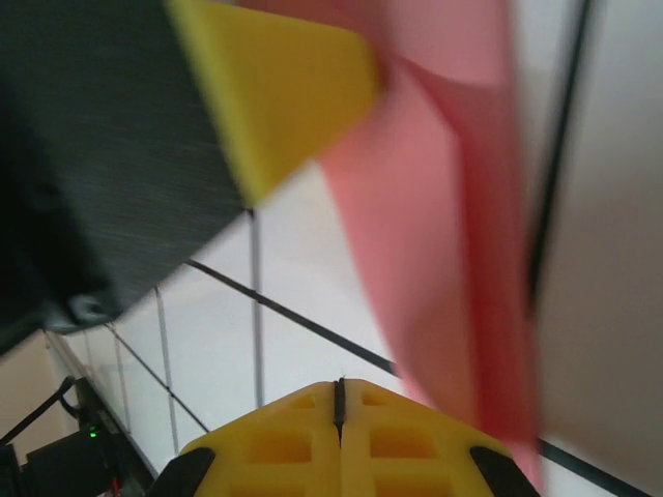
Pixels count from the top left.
What's the camera depth reading for pixel (369, 200)? Measure in centimetres. Reply in plain English.
Answer:
11.2cm.
What's the camera depth reading for pixel (567, 77)? Measure in centimetres. Reply in plain English.
Answer:
7.3cm.
What's the camera depth reading for pixel (348, 350)? Measure in centimetres. Reply in plain English.
Answer:
13.1cm.
What's the camera depth reading for pixel (333, 445)? Measure in centimetres. Reply in plain English.
Answer:
6.4cm.
What's the camera depth reading for pixel (38, 275)? Measure in centimetres. Reply in plain English.
Answer:
8.2cm.
What's the camera depth reading for pixel (616, 343)? Measure in centimetres. Reply in plain English.
Answer:
7.6cm.
